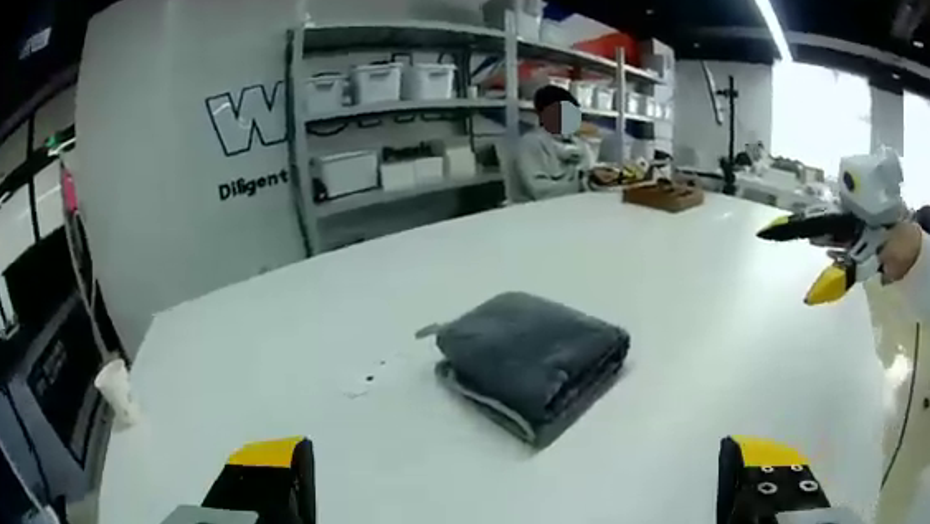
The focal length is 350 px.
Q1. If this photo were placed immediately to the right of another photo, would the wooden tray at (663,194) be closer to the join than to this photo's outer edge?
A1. no

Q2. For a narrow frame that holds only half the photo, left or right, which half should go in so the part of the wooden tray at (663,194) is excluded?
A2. left

